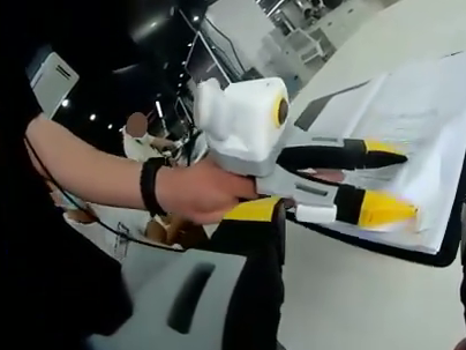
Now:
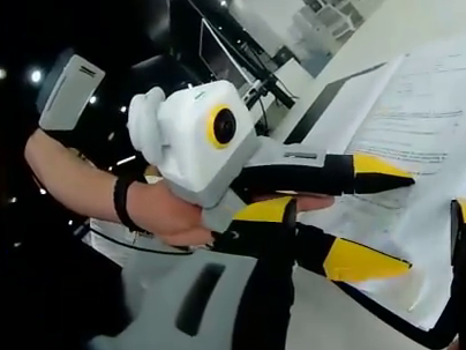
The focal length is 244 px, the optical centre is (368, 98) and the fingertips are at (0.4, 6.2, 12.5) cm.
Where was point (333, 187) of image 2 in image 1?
[350, 162]
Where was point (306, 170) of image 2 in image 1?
[330, 149]
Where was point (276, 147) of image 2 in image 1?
[305, 133]
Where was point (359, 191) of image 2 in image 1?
[367, 166]
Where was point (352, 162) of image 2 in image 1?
[364, 144]
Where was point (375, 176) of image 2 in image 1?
[381, 153]
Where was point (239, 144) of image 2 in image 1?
[284, 128]
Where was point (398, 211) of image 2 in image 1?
[396, 180]
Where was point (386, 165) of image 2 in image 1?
[388, 146]
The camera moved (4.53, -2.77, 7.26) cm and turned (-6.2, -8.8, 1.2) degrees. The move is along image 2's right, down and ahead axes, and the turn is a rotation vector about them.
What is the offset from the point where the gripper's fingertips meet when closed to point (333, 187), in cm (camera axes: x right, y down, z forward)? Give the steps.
In image 1: (350, 162)
Lens distortion: small
With the camera's turn undone = (350, 162) rotated by (6.2, 8.8, -1.2) degrees = (389, 134)
Parallax in x = 389 - 333 = 56 px
Pixels from centre = 389 - 368 = 21 px
Depth = (focal length · move right - pixels from centre · move ahead) / parallax = (244 · 4.53 - 21 · 7.26) / 56 = (1105.32 - 152.46) / 56 = 952.86 / 56 = 17.0 cm
Right of the camera ≈ -2.5 cm
Down from the camera ≈ 6.6 cm
From the fingertips = (right, down, depth) - fingertips = (-2.5, 6.6, 17.0) - (0.4, 6.2, 12.5) = (-2.9, 0.4, 4.5) cm
If I closed now, would that point be between the fingertips? no
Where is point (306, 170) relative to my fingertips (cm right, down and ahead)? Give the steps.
In image 1: (330, 149)
Lens distortion: small
With the camera's turn undone = (330, 149) rotated by (6.2, 8.8, -1.2) degrees = (369, 122)
Parallax in x = 369 - 306 = 63 px
Pixels from centre = 369 - 368 = 1 px
Depth = (focal length · move right - pixels from centre · move ahead) / parallax = (244 · 4.53 - 1 · 7.26) / 63 = (1105.32 - 7.26) / 63 = 1098.06 / 63 = 17.4 cm
Right of the camera ≈ -4.7 cm
Down from the camera ≈ 5.5 cm
From the fingertips = (right, down, depth) - fingertips = (-4.7, 5.5, 17.4) - (0.4, 6.2, 12.5) = (-5.1, -0.7, 4.9) cm
If I closed now, would that point be between the fingertips? no
